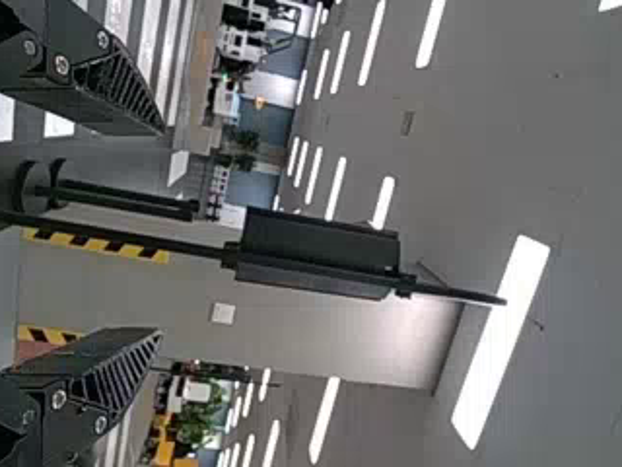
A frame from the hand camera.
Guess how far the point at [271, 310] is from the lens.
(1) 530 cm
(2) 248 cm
2

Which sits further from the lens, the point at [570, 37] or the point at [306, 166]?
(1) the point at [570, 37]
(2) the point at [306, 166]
2

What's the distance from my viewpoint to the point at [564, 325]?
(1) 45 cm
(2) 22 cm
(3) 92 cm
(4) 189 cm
4

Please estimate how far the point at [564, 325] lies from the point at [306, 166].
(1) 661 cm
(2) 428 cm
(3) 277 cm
1

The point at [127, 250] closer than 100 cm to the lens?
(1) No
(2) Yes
1

